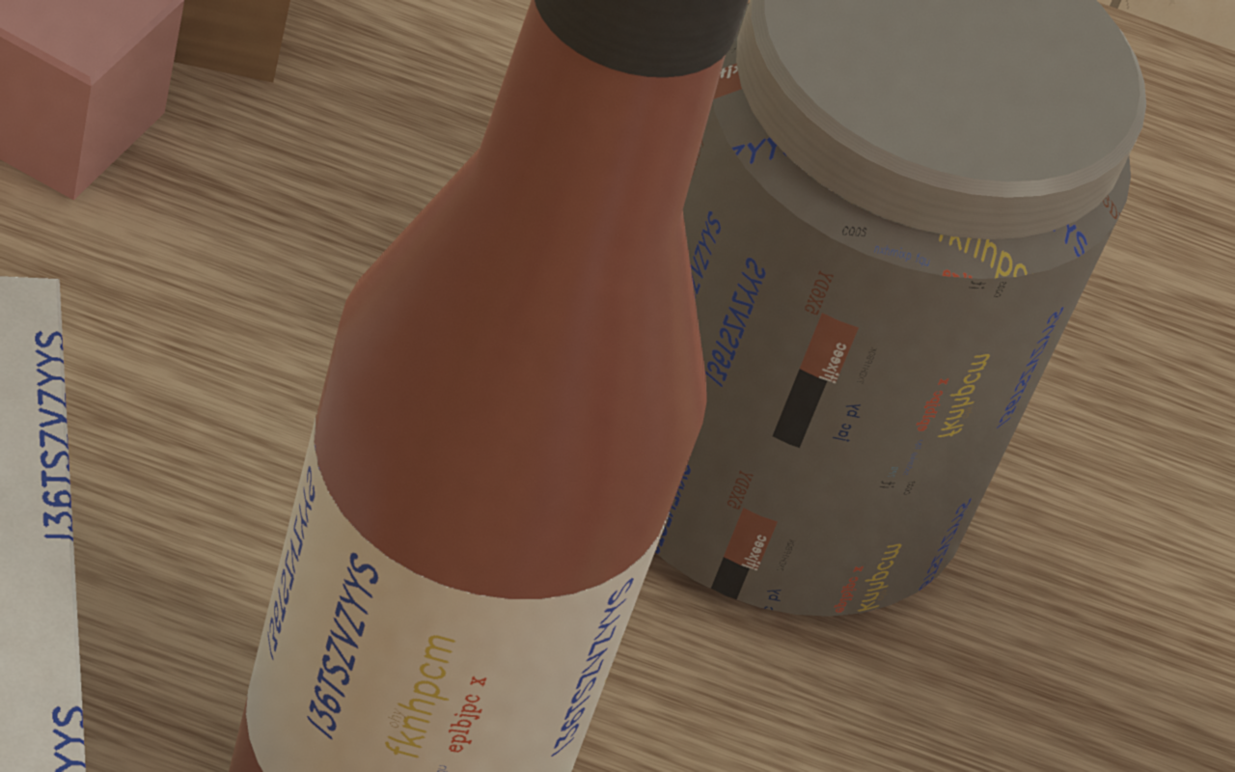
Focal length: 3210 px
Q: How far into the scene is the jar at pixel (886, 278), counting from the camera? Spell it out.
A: Fifty-nine centimetres.
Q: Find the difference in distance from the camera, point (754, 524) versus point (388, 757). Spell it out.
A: Eleven centimetres.
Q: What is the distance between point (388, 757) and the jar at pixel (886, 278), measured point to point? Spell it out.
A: Thirteen centimetres.
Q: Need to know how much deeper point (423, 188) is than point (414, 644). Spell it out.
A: Twenty-one centimetres.
